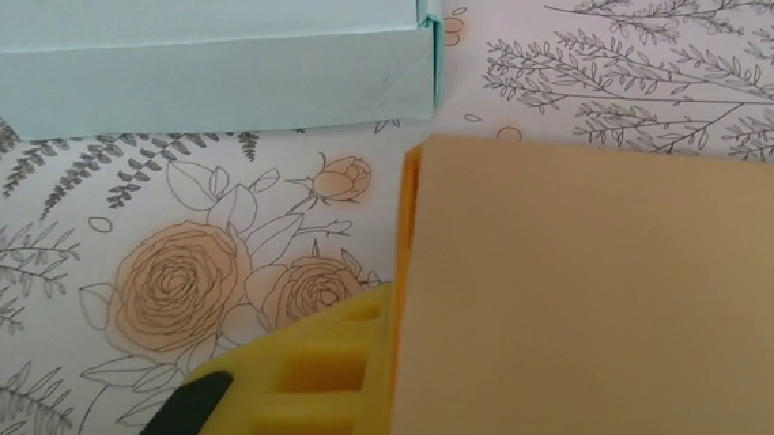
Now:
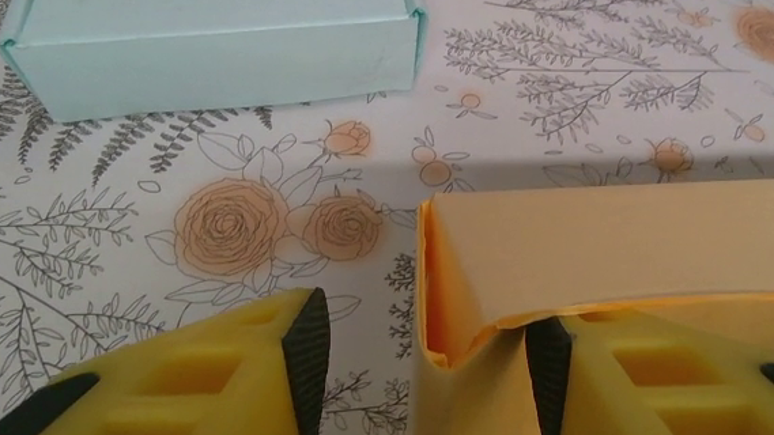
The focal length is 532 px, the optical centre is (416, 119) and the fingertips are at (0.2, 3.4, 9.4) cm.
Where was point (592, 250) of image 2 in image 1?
out of view
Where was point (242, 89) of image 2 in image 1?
[222, 110]
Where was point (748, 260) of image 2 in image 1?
out of view
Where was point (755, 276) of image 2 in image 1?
out of view
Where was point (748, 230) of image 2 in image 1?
out of view
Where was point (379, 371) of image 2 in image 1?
out of view
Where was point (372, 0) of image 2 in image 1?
[376, 5]
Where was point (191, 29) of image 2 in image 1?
[147, 37]
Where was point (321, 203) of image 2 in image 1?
[293, 263]
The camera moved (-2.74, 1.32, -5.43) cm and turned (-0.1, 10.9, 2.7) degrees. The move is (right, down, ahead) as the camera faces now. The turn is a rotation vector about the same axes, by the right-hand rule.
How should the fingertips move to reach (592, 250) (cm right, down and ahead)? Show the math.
Match in image 1: out of view, so can't triangulate
Depth by eye ~ 9.9 cm
Right of the camera = (x - centre x) * depth / focal length = (592 - 416) * 9.9 / 532 = 3.3 cm
Down from the camera = (y - centre y) * depth / focal length = (250 - 119) * 9.9 / 532 = 2.4 cm
Offset = (right, down, depth) - fingertips = (3.3, 2.4, 9.9) - (0.2, 3.4, 9.4) = (3.1, -1.0, 0.5) cm
Between the fingers? maybe
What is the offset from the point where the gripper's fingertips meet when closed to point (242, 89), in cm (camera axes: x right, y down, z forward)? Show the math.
Match in image 1: (222, 110)
Lens distortion: small
With the camera's turn undone = (222, 110) rotated by (0.1, -10.9, -2.7) degrees = (97, 121)
Disparity in x = 97 - 242 = -145 px
Pixels from centre = 97 - 416 = -319 px
Depth = (focal length * move right - pixels from centre * move ahead) / disparity = (532 * (-2.74) - (-319) * (-5.43)) / (-145) = (-1457.68 - 1732.17) / (-145) = -3189.85 / (-145) = 22.0 cm
Right of the camera = (x - centre x) * depth / focal length = (242 - 416) * 22.0 / 532 = -7.2 cm
Down from the camera = (y - centre y) * depth / focal length = (89 - 119) * 22.0 / 532 = -1.2 cm
Offset = (right, down, depth) - fingertips = (-7.2, -1.2, 22.0) - (0.2, 3.4, 9.4) = (-7.4, -4.6, 12.6) cm
Between the fingers? no
